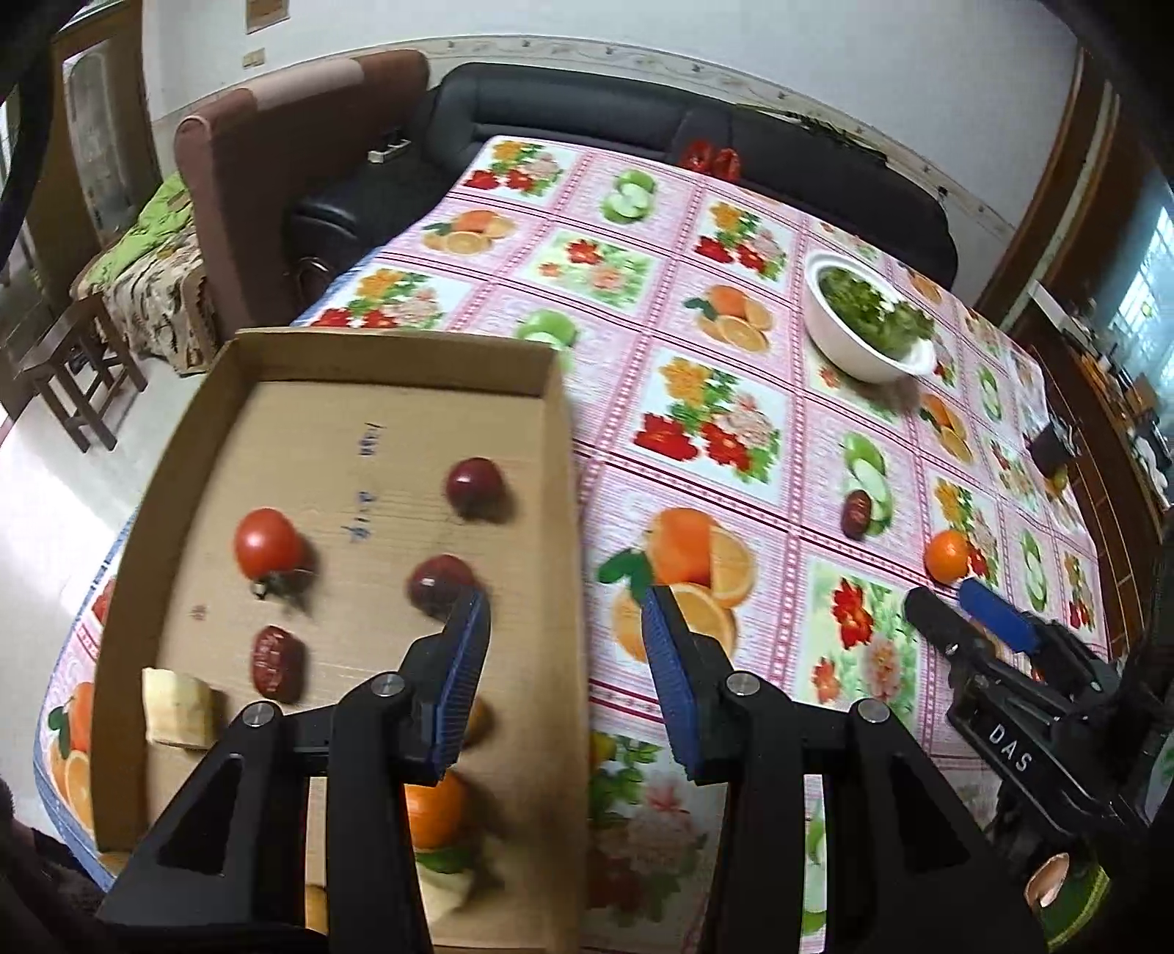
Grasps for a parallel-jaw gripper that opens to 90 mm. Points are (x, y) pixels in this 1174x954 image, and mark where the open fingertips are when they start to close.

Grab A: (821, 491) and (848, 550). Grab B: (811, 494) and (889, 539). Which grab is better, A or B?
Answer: B

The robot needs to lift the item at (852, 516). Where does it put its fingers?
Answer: [[827, 503], [875, 528]]

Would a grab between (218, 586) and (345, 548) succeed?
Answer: Yes

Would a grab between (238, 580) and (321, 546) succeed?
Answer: Yes

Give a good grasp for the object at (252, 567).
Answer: [[238, 607], [318, 521]]

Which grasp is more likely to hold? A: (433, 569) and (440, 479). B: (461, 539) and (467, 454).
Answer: B

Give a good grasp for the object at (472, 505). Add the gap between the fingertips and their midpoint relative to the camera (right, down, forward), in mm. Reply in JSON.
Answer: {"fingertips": [[420, 521], [519, 465]], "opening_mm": 58, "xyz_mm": [-44, 5, 213]}

